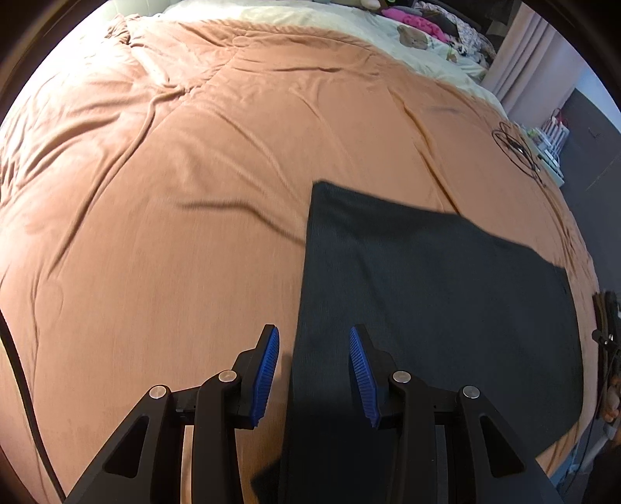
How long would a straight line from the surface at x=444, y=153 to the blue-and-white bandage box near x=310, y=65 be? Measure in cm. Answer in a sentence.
This image doesn't seem to have a blue-and-white bandage box in it.
Where in the image can you see a brown bedspread?
x=174, y=232
Work out how far the black garment near x=434, y=302 is from the camera's viewpoint. Measure in cm. Tell me briefly.
18.4 centimetres.
